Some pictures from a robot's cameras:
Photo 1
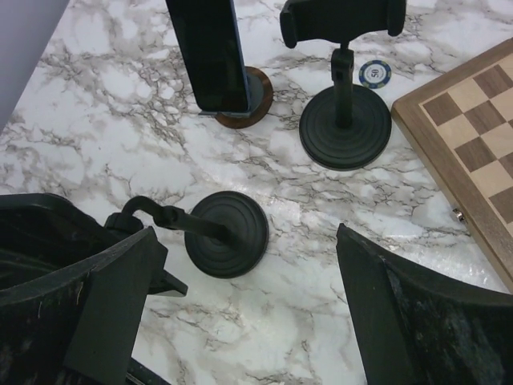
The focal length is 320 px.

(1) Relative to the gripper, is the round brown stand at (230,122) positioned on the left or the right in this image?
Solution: left
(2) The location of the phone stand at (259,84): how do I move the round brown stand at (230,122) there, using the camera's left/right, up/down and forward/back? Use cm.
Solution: right 4.0 cm, up 5.2 cm, back 0.6 cm
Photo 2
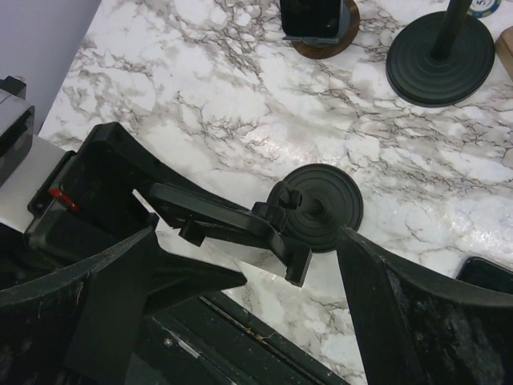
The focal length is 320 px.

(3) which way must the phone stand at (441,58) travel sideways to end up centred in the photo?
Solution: left
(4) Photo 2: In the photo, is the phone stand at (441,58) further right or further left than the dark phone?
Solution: right
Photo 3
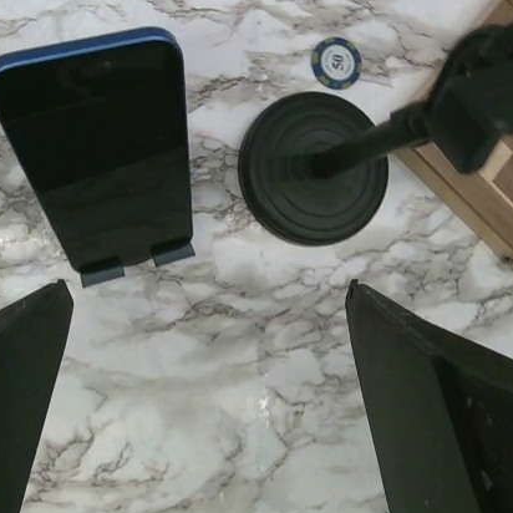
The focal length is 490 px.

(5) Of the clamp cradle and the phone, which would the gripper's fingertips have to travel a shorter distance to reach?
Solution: the phone
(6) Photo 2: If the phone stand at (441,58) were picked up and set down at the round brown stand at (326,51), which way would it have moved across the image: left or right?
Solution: left
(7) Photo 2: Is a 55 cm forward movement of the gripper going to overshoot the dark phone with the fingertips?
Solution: yes
